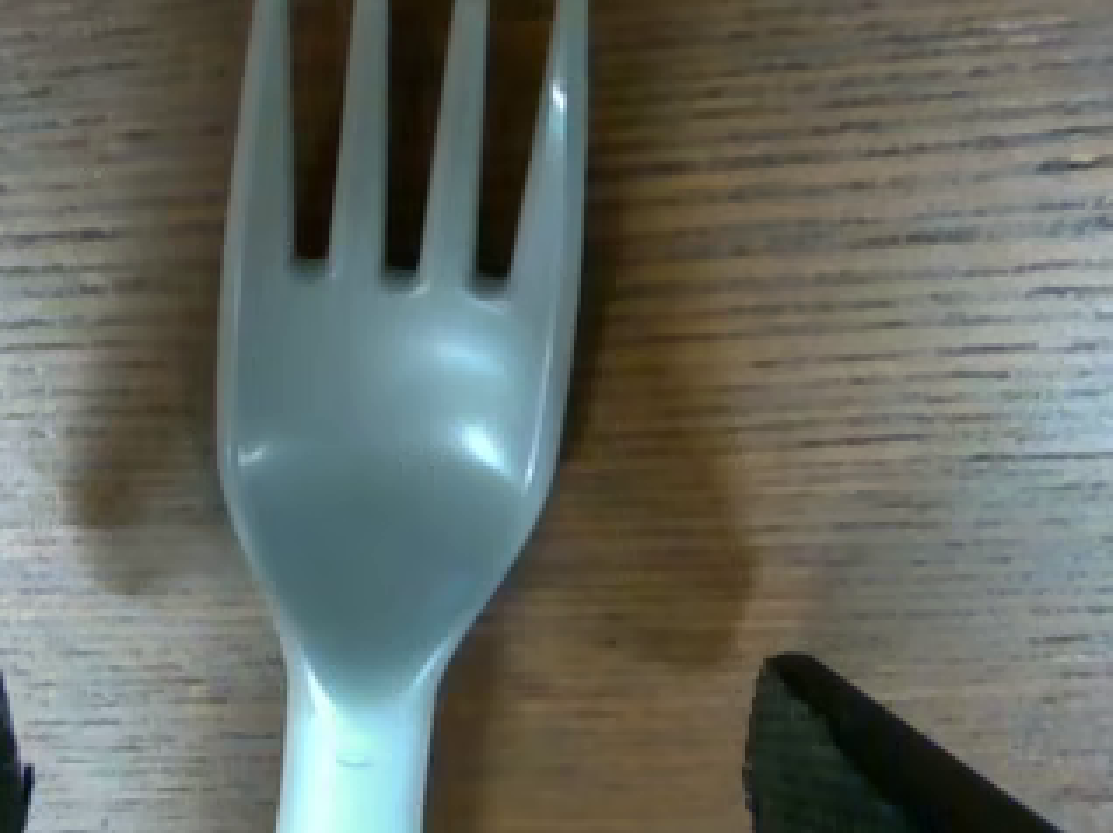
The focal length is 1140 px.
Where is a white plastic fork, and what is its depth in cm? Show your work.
Location: (397, 369)
Endpoints: (221, 453), (549, 470)
Apparent size = sqrt((549 - 221)^2 + (470 - 453)^2) = 328 px
True size: about 2.4 cm
Distance = focal length * true size / apparent size = 1140 * 2.4 / 328 = 8.3 cm
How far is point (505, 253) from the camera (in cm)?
7.9
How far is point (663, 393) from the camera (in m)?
0.088
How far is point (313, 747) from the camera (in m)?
0.098
